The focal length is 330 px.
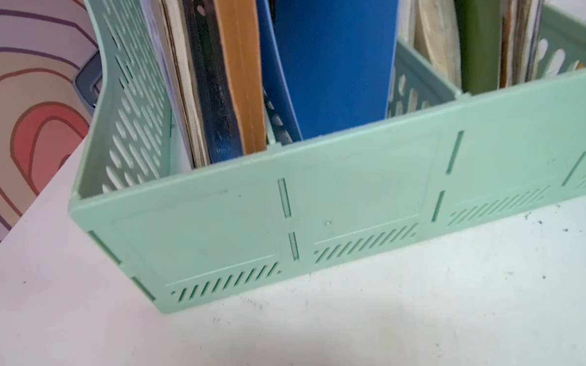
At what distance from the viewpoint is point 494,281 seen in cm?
17.7

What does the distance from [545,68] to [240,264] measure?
195 mm

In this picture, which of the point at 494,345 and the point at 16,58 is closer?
the point at 494,345

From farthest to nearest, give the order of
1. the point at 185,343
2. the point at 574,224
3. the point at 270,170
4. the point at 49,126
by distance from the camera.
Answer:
the point at 49,126 > the point at 574,224 > the point at 185,343 > the point at 270,170

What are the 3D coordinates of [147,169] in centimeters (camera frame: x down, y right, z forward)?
(-0.7, -9.2, 20.8)

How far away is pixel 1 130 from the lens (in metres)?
0.28

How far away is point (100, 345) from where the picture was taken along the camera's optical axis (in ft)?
0.58

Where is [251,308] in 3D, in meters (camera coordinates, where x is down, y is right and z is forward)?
(0.067, -0.024, 0.182)

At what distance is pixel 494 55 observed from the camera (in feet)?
0.59

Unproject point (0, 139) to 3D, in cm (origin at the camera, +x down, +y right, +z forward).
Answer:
(-3.4, -24.9, 27.8)

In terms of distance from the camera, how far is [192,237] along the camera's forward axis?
14.8 centimetres

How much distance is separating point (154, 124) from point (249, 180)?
0.466ft

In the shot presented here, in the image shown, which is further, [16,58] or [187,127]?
[16,58]

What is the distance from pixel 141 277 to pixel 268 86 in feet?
0.35

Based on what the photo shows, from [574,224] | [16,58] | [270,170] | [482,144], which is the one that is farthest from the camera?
[16,58]

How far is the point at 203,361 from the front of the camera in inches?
6.52

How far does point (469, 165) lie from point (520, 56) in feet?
0.20

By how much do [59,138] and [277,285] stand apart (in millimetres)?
284

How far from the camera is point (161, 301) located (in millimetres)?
175

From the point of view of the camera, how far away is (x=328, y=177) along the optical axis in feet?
0.47

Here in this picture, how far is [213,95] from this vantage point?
156 mm

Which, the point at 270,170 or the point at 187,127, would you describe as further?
the point at 187,127

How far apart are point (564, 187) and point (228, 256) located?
196mm
